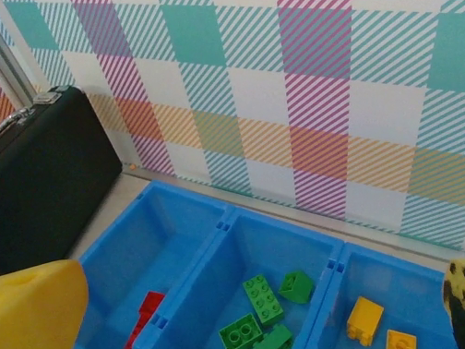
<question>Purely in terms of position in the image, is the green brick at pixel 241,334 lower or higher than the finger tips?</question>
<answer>Lower</answer>
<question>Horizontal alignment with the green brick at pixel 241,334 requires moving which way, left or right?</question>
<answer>Left</answer>
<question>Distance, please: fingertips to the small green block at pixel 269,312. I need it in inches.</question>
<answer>About 16.6 inches</answer>
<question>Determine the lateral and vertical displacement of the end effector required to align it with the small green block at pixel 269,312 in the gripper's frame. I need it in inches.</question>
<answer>Right: 0.5 inches, down: 13.2 inches</answer>
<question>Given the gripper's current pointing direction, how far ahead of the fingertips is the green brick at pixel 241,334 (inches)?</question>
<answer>About 9.2 inches</answer>
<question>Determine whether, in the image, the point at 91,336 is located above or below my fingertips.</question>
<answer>Below</answer>
